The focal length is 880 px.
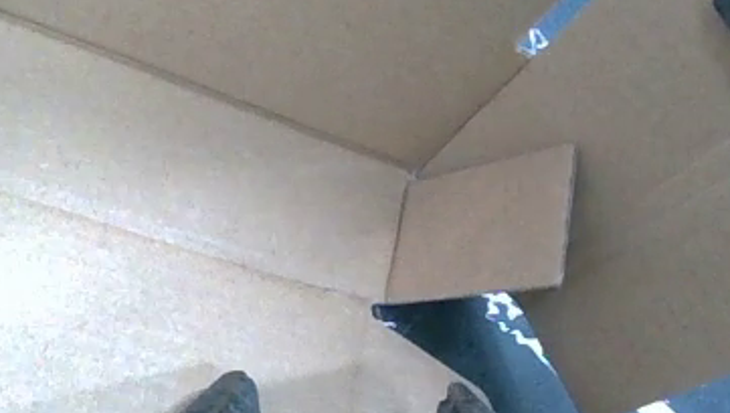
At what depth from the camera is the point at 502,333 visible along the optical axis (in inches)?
7.09

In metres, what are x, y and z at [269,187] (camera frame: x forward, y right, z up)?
(0.166, -0.018, 0.003)

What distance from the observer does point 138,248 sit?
0.495 feet

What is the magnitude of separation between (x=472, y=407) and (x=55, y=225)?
7.4 cm

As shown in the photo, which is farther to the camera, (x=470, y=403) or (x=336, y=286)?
(x=336, y=286)

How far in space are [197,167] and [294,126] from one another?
0.022 metres

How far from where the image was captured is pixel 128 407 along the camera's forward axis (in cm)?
14.0

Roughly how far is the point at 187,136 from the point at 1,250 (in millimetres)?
39

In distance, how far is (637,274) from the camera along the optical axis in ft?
0.473

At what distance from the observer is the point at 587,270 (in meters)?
0.152

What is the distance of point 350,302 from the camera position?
16.6cm

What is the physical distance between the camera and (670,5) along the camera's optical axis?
126 mm

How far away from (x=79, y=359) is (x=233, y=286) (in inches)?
1.18

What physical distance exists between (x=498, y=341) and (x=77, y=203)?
0.087m

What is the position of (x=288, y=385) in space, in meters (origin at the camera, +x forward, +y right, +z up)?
(0.154, -0.014, -0.032)

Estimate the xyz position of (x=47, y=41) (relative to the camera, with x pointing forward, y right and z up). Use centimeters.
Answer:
(15.5, -5.5, 2.8)

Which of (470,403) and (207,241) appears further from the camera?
(207,241)

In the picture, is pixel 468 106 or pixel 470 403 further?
pixel 468 106

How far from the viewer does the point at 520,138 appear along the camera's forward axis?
0.155m

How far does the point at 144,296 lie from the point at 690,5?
0.315ft

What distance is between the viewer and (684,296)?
138mm
